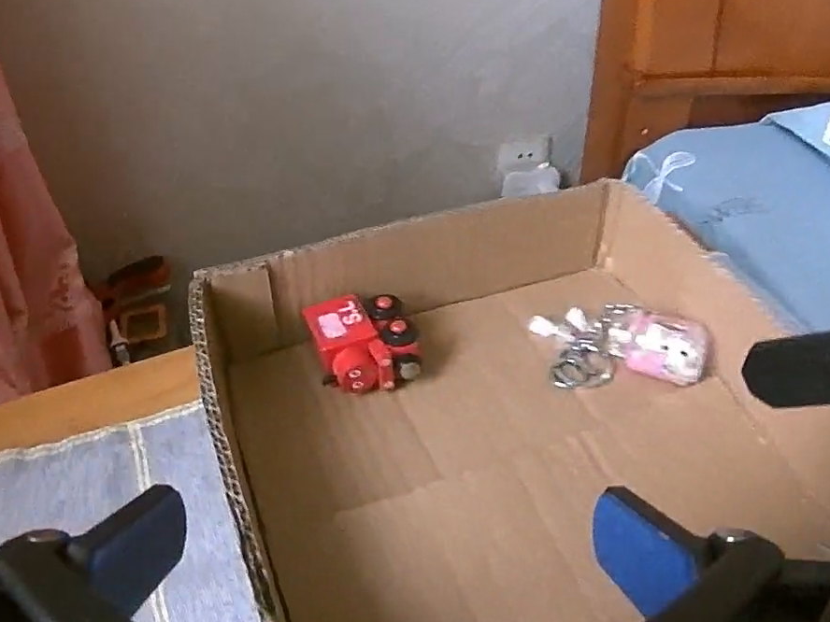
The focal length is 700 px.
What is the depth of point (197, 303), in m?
0.314
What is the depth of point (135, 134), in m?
0.805
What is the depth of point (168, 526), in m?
0.125
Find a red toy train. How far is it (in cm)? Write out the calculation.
Position in the image: (364, 337)
Endpoints: (351, 295), (381, 389)
Apparent span = √((381 − 351)² + (389 − 295)²) = 99 px
True span ≈ 5.1 cm
Depth = focal length × true span / apparent span = 700 × 5.1 / 99 = 36.1 cm
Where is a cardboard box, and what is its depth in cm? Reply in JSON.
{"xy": [416, 527], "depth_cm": 28.6}
